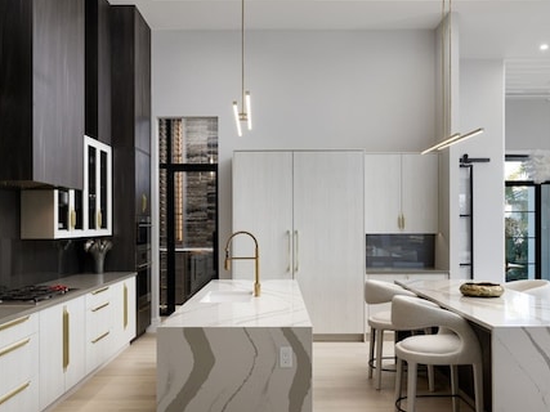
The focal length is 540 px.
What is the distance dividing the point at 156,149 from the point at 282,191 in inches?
63.2

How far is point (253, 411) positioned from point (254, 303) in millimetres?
808

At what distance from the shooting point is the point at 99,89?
210 inches

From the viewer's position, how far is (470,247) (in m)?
6.47

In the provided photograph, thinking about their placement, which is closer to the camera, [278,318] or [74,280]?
[278,318]

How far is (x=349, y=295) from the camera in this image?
561cm

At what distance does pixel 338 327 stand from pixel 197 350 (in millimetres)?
3291

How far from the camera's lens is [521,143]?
8711 millimetres

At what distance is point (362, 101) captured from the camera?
6.17 meters

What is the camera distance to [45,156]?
3.59 meters

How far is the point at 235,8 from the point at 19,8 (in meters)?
2.63

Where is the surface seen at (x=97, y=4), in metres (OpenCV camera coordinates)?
(-1.69, -1.92, 5.33)

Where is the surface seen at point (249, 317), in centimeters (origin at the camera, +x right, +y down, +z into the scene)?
(-13, 57, 276)

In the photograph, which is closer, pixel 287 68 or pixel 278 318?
pixel 278 318

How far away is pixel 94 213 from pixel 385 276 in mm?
3014

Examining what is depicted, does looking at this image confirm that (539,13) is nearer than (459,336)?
No

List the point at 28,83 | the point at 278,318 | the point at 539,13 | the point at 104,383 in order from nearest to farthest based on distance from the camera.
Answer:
the point at 278,318 → the point at 28,83 → the point at 104,383 → the point at 539,13

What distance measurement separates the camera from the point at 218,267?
6.19 metres

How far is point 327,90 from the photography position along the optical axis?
244 inches

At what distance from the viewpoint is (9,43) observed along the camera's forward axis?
3.42m

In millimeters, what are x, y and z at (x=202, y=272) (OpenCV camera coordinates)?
(-836, 777, 6316)

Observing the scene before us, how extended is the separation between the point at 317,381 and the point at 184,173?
309 cm

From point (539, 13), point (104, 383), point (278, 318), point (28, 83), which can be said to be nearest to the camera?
point (278, 318)
